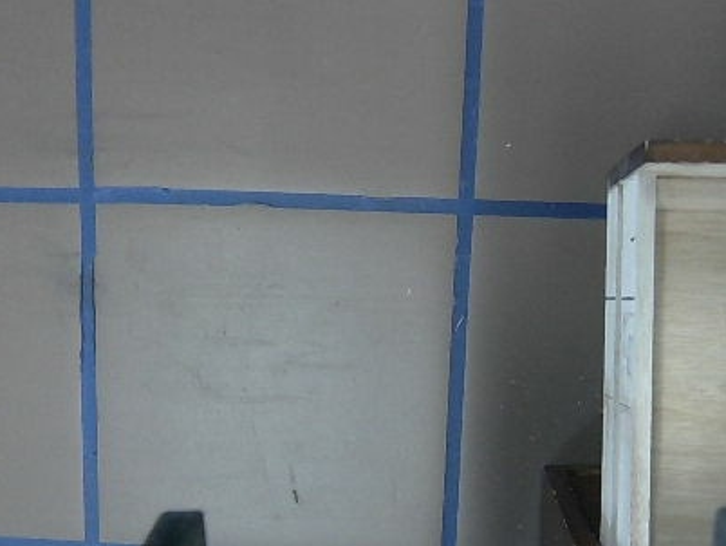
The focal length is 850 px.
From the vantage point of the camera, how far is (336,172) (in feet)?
1.724

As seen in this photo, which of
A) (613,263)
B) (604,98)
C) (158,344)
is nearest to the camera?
(613,263)

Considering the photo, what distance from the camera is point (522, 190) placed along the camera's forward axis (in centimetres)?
51.7

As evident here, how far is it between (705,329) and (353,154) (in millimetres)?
232

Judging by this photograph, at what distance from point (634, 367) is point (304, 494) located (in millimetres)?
253

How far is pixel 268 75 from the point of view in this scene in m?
0.524

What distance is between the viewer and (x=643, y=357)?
37.4cm

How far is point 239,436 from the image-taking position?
1.786 ft

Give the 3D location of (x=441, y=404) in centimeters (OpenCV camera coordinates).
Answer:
(5.0, 8.3, 53.2)

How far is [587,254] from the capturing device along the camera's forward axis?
0.517 meters

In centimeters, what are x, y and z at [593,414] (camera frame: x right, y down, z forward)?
(14.5, 9.0, 52.5)

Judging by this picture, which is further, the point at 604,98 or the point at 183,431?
the point at 183,431

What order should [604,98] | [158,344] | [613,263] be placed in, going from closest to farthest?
[613,263]
[604,98]
[158,344]

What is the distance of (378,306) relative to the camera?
0.530 m

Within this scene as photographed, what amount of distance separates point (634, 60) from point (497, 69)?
0.082 meters

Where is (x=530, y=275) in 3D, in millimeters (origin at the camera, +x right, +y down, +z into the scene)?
(104, 2, 521)

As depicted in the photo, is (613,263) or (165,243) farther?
(165,243)

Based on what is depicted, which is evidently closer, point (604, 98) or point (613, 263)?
point (613, 263)

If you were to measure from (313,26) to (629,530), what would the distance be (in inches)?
13.31

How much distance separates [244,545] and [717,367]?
31.9cm

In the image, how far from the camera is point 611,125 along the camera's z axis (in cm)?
51.0

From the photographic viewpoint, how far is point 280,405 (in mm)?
540

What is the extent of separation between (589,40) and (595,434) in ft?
0.794
